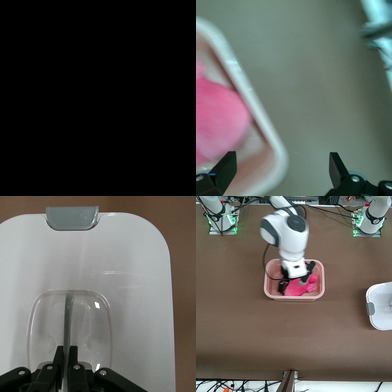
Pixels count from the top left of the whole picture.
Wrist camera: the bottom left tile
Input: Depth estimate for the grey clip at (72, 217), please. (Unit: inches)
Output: 7.1 in.
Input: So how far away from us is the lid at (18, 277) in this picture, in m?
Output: 0.190 m.
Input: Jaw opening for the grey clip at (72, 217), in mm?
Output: 26 mm.
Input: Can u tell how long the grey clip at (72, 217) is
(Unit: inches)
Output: 2.3 in.
